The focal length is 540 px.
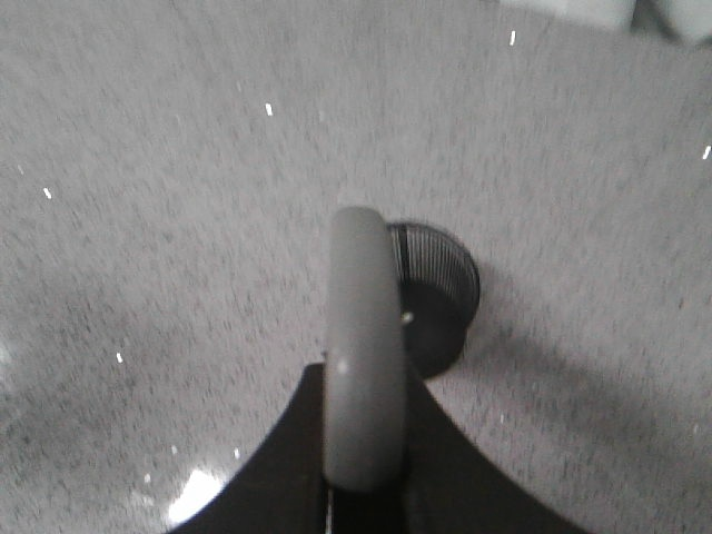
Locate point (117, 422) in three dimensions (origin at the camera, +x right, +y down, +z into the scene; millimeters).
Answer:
(-183, 126, 414)

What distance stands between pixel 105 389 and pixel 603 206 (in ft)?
1.39

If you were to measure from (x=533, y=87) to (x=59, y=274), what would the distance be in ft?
1.50

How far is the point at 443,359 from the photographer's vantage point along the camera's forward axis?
387 mm

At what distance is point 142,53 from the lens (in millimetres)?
591

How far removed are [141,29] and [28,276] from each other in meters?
0.30

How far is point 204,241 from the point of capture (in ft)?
1.57

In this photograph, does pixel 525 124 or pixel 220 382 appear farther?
pixel 525 124

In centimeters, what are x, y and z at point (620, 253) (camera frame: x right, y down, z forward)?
(20.2, -0.2, 42.7)

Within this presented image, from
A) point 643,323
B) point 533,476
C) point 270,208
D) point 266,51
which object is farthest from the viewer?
point 266,51

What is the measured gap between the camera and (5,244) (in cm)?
49.9

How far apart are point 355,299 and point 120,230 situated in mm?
466

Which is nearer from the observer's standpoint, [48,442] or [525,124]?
[48,442]

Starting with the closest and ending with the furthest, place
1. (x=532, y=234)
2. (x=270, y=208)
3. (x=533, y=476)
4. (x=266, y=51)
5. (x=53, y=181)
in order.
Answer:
(x=533, y=476) → (x=532, y=234) → (x=270, y=208) → (x=53, y=181) → (x=266, y=51)

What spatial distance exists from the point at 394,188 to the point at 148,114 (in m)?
0.27

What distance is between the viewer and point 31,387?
17.13 inches

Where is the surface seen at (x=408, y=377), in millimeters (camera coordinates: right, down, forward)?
(9, 23, 102)

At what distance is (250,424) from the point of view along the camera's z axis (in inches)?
15.80

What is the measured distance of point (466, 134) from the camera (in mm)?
494

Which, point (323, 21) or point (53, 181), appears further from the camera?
point (323, 21)

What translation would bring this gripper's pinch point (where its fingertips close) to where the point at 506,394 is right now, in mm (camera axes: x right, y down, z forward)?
(104, 67, 273)

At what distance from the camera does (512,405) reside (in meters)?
0.39

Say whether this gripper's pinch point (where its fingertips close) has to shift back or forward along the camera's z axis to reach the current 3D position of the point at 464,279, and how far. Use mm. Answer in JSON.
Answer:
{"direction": "forward", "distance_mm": 224}

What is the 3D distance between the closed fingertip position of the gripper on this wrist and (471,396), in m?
0.29

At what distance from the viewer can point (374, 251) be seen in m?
0.09

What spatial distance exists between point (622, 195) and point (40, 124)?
559mm

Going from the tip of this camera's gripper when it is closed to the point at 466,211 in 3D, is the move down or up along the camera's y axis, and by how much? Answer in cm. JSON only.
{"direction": "up", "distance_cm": 6.8}
